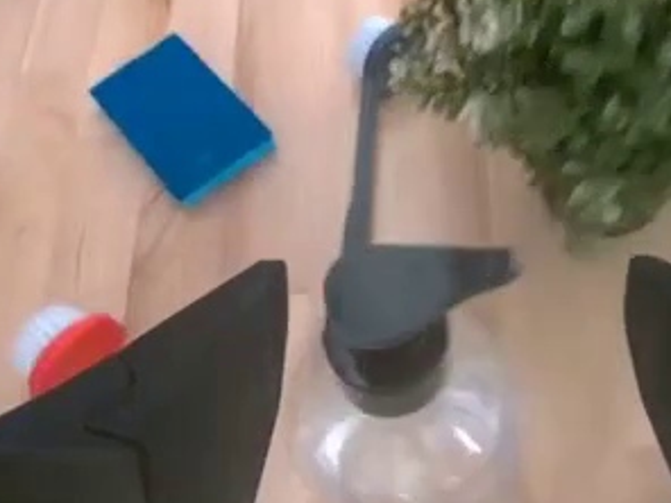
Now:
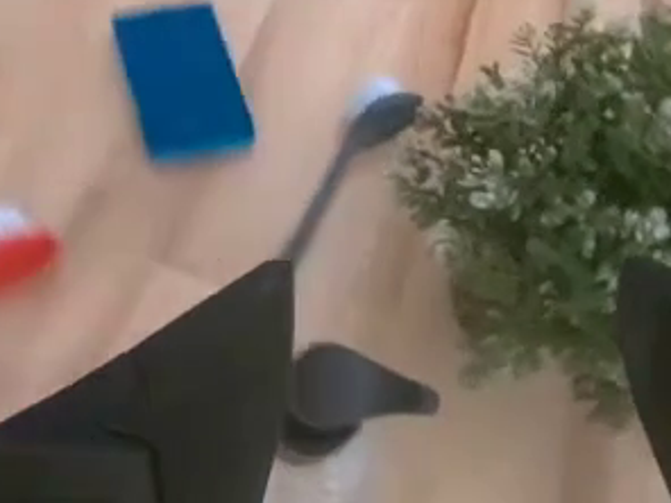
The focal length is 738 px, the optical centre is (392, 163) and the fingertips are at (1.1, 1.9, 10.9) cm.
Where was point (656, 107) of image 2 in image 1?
out of view
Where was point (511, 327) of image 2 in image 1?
[598, 171]
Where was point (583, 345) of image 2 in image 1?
out of view
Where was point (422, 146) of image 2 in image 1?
[419, 39]
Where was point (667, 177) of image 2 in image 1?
out of view
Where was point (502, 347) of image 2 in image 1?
[594, 195]
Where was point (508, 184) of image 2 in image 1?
[510, 10]
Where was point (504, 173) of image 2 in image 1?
[501, 3]
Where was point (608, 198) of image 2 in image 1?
out of view
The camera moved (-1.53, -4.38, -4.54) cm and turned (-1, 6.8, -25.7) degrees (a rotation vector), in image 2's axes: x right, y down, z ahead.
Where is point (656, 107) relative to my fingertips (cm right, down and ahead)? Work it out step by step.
In image 1: out of view, so can't triangulate
Depth by eye ≈ 26.6 cm
Right of the camera = (x − centre x) × depth ÷ focal length = (656 − 392) × 26.6 ÷ 738 = 9.5 cm
Down from the camera = (y − centre y) × depth ÷ focal length = (107 − 163) × 26.6 ÷ 738 = -2.0 cm
Offset = (right, down, depth) − fingertips = (9.5, -2.0, 26.6) − (1.1, 1.9, 10.9) = (8.4, -3.9, 15.7) cm
Between the fingers? no
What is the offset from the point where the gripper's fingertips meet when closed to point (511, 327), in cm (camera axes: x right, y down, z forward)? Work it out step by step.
In image 1: (598, 171)
Lens distortion: small
With the camera's turn undone = (598, 171) rotated by (1, -6.8, 25.7) degrees = (489, 226)
Disparity in y = 226 − 327 = -101 px
Pixels from centre = 226 − 163 = 63 px
Depth = (focal length × move down − pixels from centre × move ahead) ÷ disparity = (738 × (-4.38) − 63 × (-4.54)) ÷ (-101) = (-3232.44 − (-286.02)) ÷ (-101) = -2946.42 ÷ (-101) = 29.2 cm
Right of the camera = (x − centre x) × depth ÷ focal length = (511 − 392) × 29.2 ÷ 738 = 4.7 cm
Down from the camera = (y − centre y) × depth ÷ focal length = (327 − 163) × 29.2 ÷ 738 = 6.5 cm
Offset = (right, down, depth) − fingertips = (4.7, 6.5, 29.2) − (1.1, 1.9, 10.9) = (3.6, 4.6, 18.3) cm
Between the fingers? no
